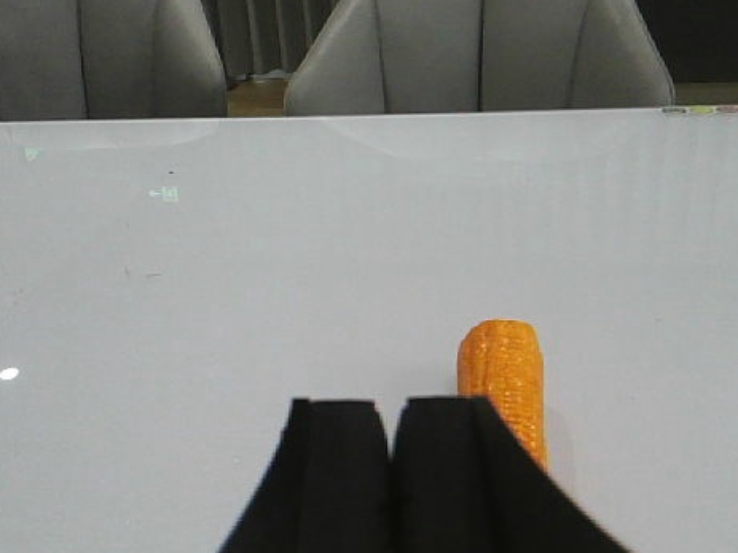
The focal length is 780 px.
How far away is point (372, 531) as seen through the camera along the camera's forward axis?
0.09 meters

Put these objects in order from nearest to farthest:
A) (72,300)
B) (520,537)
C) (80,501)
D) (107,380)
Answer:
(520,537) → (80,501) → (107,380) → (72,300)

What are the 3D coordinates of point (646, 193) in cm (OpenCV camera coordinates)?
(23.0, -6.9, 64.7)

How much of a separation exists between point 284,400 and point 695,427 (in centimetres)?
21.1

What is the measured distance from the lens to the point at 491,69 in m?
1.01

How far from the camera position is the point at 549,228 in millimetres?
600

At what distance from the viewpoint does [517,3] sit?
0.98 metres

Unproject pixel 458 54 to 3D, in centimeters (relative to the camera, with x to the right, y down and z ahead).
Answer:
(11.7, -29.1, 102.0)

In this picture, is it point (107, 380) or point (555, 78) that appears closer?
point (107, 380)

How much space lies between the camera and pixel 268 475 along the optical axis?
0.316 feet

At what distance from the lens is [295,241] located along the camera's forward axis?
0.60m

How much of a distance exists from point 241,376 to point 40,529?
0.431 feet

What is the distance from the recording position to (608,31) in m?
0.92

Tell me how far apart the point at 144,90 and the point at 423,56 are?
43.4 cm

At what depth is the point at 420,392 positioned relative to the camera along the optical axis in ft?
1.41

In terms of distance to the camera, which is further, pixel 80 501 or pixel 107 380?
pixel 107 380

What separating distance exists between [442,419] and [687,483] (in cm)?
29.4
